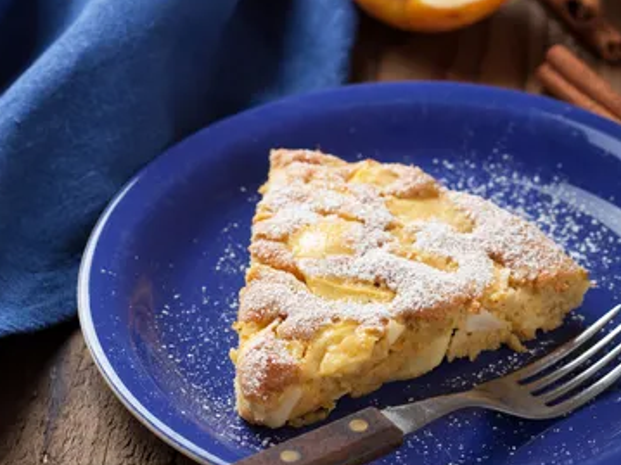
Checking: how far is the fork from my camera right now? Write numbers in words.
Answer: Sixty centimetres.
